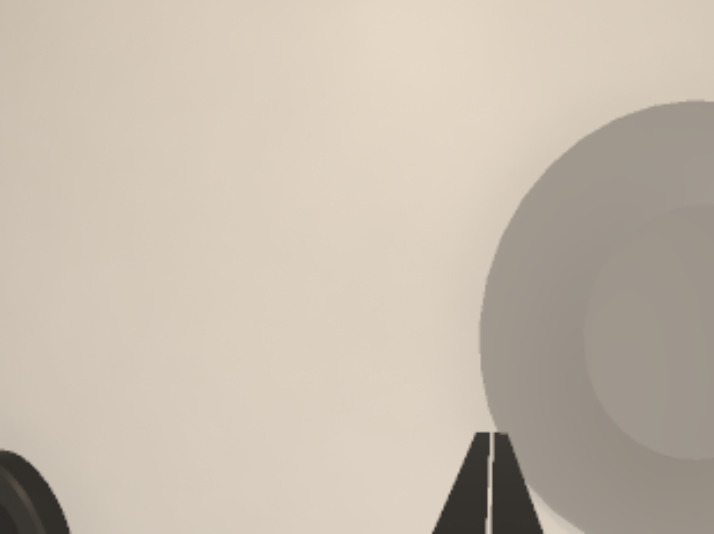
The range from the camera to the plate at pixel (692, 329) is 0.19 m.
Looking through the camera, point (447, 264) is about 0.22 m away.
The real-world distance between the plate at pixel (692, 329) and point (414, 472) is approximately 0.13 m.
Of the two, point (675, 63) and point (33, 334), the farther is point (33, 334).
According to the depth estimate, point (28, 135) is 0.29 m from the camera.
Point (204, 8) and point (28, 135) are 0.13 m apart.
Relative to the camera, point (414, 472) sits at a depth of 0.22 m.
